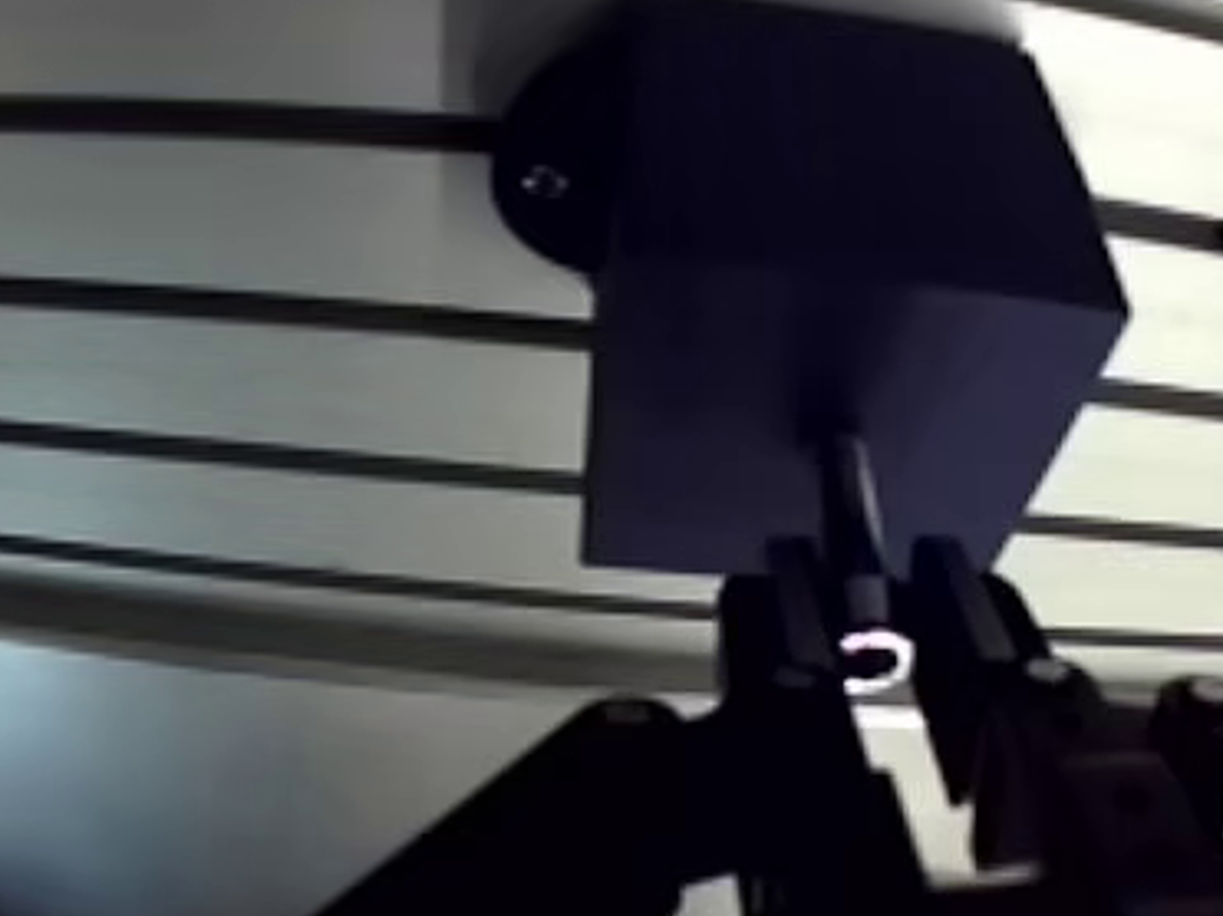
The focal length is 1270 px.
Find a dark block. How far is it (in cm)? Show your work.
Location: (858, 278)
Endpoints: (599, 280), (1123, 298)
Span in pixels = sqrt((1123 - 599)^2 + (298 - 280)^2) = 524 px
Real span: about 7.6 cm
Distance = focal length * real span / span in pixels = 1270 * 7.6 / 524 = 18.4 cm
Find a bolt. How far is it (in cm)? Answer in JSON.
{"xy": [542, 182], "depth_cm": 23.2}
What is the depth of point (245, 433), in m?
0.301
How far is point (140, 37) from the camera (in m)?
0.219
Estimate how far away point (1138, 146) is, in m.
0.235
